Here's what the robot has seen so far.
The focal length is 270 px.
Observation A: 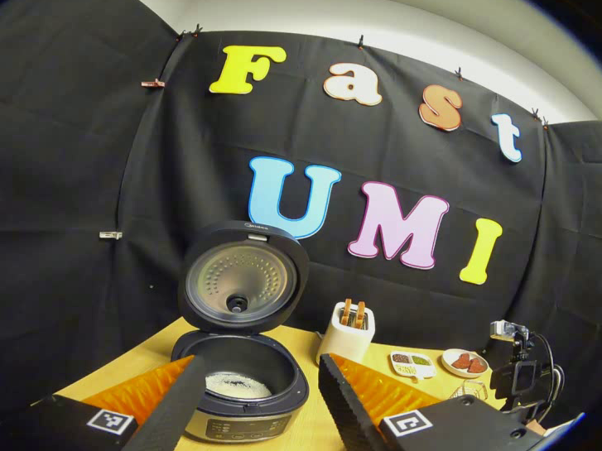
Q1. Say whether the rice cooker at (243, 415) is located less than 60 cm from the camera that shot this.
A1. Yes.

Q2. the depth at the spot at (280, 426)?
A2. 30.1 cm.

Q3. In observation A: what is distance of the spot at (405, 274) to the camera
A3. 94.7 cm.

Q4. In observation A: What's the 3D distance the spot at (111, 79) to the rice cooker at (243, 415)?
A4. 117.7 cm.

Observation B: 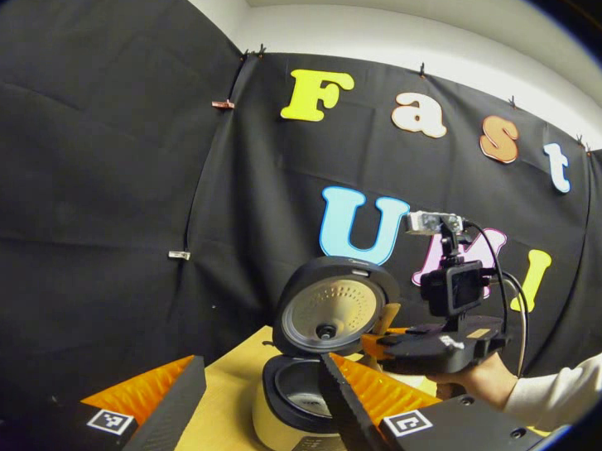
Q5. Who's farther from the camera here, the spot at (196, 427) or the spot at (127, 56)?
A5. The spot at (127, 56).

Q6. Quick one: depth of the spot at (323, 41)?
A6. 109.3 cm.

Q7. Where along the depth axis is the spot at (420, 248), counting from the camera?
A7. 92.7 cm.

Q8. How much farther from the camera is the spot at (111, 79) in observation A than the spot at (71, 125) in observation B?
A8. 20.6 cm.

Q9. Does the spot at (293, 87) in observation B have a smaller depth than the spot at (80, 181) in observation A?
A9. No.

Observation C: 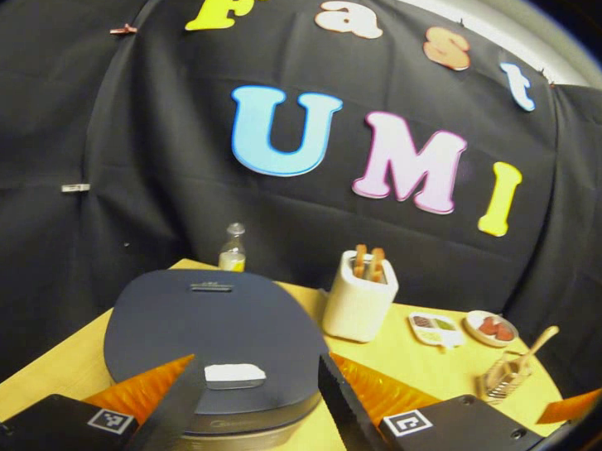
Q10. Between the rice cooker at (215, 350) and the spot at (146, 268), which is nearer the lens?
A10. The rice cooker at (215, 350).

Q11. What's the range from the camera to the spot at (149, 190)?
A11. 77.8 cm.

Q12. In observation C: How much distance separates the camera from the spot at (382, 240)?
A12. 82.6 cm.

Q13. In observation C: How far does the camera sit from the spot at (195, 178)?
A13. 76.5 cm.

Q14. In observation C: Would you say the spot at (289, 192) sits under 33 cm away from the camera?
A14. No.

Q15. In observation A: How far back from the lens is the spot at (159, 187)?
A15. 94.7 cm.

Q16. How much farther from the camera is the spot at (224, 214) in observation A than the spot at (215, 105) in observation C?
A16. 23.9 cm.

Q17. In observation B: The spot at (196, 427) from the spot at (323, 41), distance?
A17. 176.0 cm.

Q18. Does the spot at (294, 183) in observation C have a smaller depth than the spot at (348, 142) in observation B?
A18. Yes.

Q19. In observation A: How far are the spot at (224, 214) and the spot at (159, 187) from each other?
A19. 30.9 cm.

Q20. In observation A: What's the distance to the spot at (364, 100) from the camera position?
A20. 93.0 cm.

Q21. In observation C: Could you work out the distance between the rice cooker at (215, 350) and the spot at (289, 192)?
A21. 64.1 cm.

